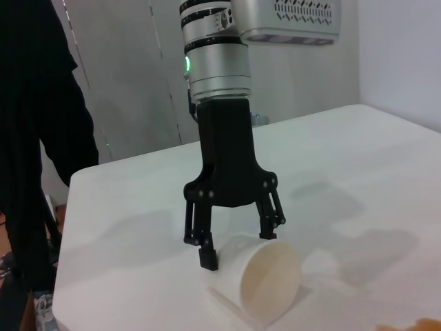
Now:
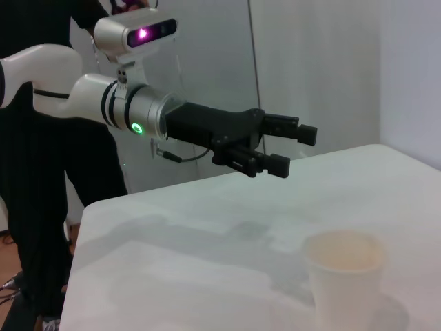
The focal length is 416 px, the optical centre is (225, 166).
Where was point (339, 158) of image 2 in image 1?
[321, 119]
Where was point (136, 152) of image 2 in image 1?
[119, 129]
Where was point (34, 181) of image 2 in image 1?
[18, 158]
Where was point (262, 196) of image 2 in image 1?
hidden
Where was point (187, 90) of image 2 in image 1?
[168, 65]
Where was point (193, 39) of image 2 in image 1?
[172, 12]
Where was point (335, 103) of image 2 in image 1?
[316, 70]
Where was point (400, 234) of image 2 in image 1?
[380, 182]
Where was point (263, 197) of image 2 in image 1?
hidden
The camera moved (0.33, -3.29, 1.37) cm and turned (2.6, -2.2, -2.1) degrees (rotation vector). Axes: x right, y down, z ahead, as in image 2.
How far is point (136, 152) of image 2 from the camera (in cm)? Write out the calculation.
In image 1: (119, 129)
Lens distortion: small
With the camera's turn undone = (119, 129) rotated by (-2.6, 2.2, 2.1) degrees = (137, 145)
Disparity in y = 145 - 152 = -7 px, too small to triangulate
Depth: about 206.3 cm
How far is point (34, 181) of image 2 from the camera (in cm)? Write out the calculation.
In image 1: (18, 158)
Lens distortion: small
With the camera's turn undone = (18, 158) rotated by (-2.6, 2.2, 2.1) degrees = (38, 170)
Disparity in y = 170 - 181 = -11 px
Pixels from centre = 170 - 166 = 4 px
Depth = (focal length * move down - pixels from centre * move ahead) / disparity = (416 * (-3.29) - 4 * 1.37) / (-11) = (-1368.64 - 5.48) / (-11) = -1374.12 / (-11) = 124.9 cm
